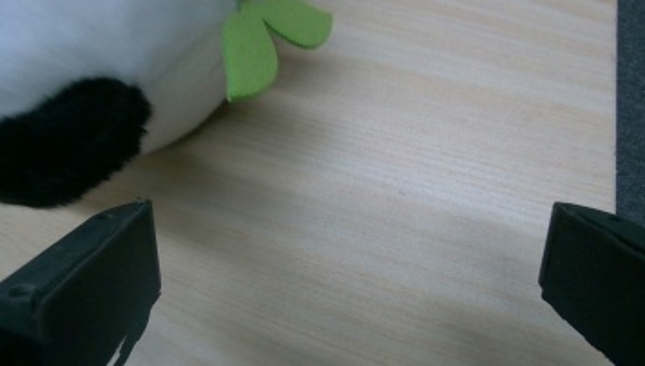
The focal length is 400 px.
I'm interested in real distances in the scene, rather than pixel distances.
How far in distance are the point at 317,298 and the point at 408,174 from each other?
0.169ft

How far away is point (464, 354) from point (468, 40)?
120 millimetres

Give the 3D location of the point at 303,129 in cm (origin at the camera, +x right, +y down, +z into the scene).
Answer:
(-0.7, -2.0, 14.4)

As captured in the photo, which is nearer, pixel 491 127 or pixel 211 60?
pixel 211 60

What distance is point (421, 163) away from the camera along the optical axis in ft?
0.451

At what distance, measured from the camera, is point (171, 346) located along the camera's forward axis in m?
0.112

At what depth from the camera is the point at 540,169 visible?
0.442 ft

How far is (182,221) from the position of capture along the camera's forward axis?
12.9 cm

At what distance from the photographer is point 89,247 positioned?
0.063 metres

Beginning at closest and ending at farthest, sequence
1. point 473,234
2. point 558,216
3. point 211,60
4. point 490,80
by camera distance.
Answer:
point 558,216, point 211,60, point 473,234, point 490,80

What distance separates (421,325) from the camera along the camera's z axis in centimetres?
11.4

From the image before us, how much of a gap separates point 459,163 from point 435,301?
0.159ft

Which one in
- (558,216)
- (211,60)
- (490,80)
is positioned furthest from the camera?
(490,80)

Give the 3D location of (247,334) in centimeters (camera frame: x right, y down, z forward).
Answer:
(-2.2, 4.4, 11.3)

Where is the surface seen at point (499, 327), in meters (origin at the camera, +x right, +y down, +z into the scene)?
(0.051, 0.041, 0.114)

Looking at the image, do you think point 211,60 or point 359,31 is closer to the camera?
point 211,60

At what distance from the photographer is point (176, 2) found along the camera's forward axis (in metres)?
0.087

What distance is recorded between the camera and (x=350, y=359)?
0.110 meters

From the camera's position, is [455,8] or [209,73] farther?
[455,8]

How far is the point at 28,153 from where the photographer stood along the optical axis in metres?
0.079

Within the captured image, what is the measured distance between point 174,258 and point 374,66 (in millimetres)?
103

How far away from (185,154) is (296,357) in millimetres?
78
